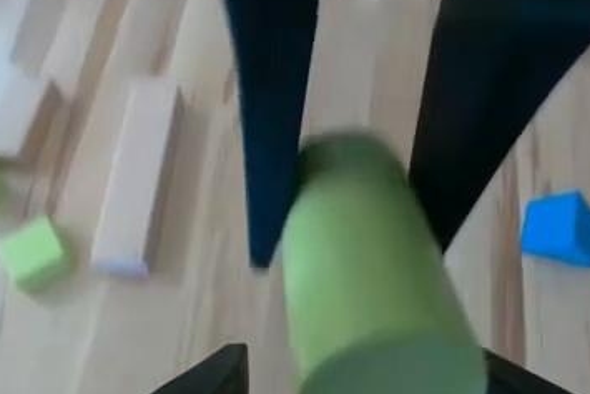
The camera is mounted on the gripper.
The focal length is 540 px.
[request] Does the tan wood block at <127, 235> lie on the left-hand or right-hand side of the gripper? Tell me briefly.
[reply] Left for the tan wood block at <127, 235>.
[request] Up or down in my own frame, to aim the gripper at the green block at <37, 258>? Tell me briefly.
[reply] You'd move down.
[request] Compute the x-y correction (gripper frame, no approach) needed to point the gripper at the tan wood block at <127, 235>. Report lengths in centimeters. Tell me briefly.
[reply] Move the gripper 11.6 cm left and 2.5 cm down.
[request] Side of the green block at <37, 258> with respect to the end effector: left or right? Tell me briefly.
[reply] Left, that's it.
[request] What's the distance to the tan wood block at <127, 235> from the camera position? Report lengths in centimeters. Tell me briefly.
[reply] Estimated at 30.3 cm.
